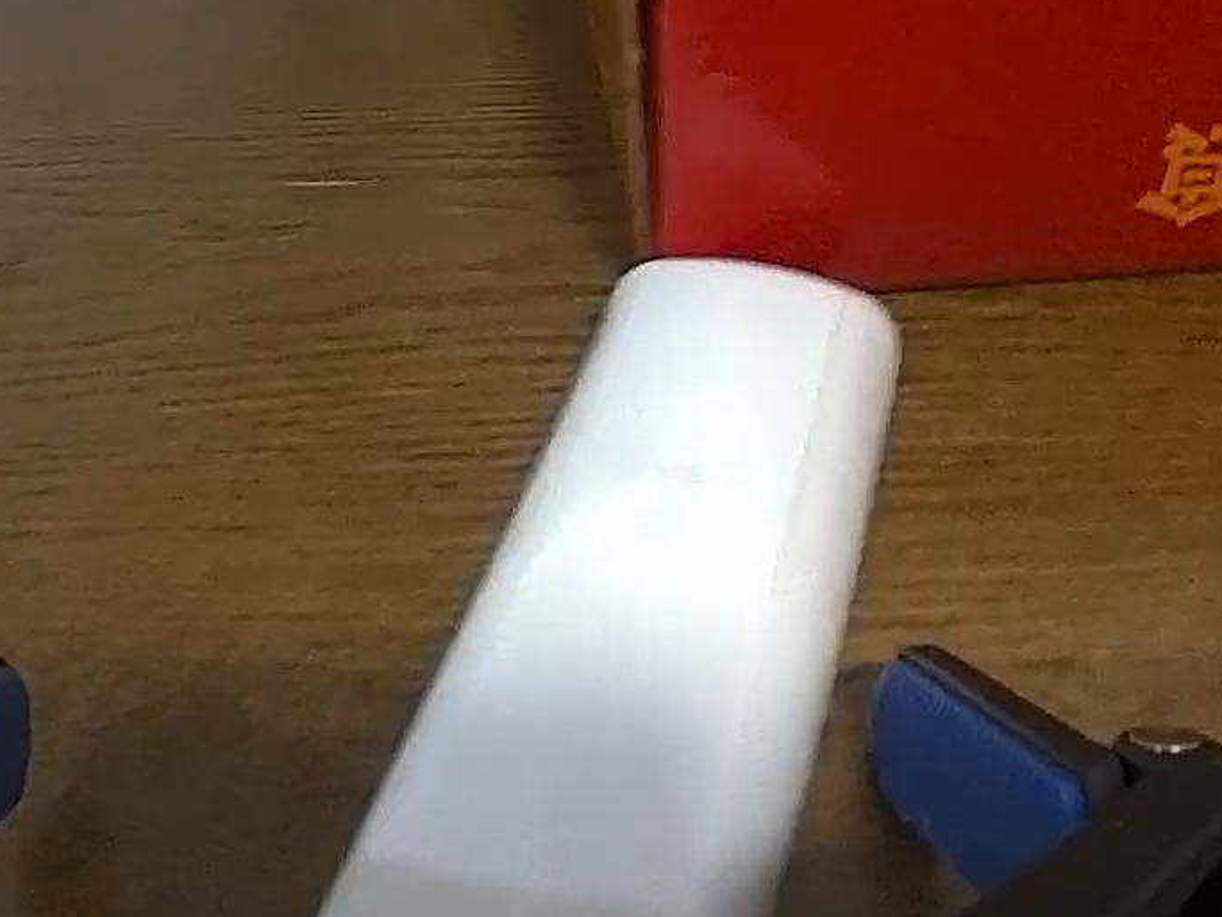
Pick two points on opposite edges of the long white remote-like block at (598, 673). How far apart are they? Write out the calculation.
True size ~ 4.6 cm
Edge pixels: (466, 610), (811, 775)
Size in the image = sqrt((811 - 466)**2 + (775 - 610)**2) = 382 px
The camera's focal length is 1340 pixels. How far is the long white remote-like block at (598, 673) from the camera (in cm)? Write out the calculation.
Distance = focal length * true size / size in the image = 1340 * 4.6 / 382 = 16.1 cm
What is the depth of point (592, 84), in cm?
28.7
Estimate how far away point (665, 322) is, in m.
0.19
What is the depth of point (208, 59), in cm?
31.3
